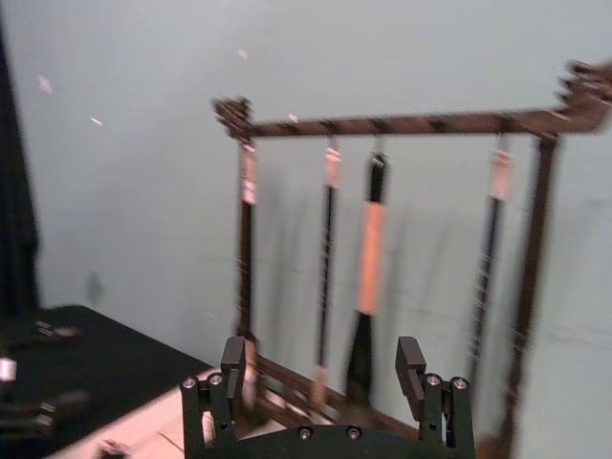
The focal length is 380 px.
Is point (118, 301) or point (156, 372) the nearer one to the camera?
point (156, 372)

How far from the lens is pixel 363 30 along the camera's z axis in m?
0.425

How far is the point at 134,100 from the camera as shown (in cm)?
67.3

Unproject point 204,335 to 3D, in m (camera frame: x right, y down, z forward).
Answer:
(-0.170, 0.173, 0.620)

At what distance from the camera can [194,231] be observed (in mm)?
620

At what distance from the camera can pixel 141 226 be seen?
2.297 feet

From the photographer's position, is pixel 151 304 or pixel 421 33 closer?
pixel 421 33

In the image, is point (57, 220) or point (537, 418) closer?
point (537, 418)

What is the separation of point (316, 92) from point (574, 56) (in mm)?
264

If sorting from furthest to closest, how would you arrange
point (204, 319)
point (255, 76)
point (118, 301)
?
point (118, 301) > point (204, 319) > point (255, 76)

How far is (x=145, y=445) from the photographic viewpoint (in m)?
0.417

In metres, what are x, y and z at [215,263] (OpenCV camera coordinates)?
(-0.144, 0.052, 0.596)

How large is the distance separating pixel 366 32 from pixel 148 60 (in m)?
0.409

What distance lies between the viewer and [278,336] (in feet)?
1.762

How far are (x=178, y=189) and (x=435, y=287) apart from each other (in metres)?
0.443

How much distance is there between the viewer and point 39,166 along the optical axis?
918 millimetres

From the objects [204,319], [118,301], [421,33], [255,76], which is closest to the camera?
[421,33]

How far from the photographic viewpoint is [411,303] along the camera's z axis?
0.412 meters

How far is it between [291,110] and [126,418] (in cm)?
44.0

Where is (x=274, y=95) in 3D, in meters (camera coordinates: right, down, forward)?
(-0.043, -0.182, 0.503)

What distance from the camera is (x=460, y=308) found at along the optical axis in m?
0.381

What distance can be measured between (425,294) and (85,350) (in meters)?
0.544
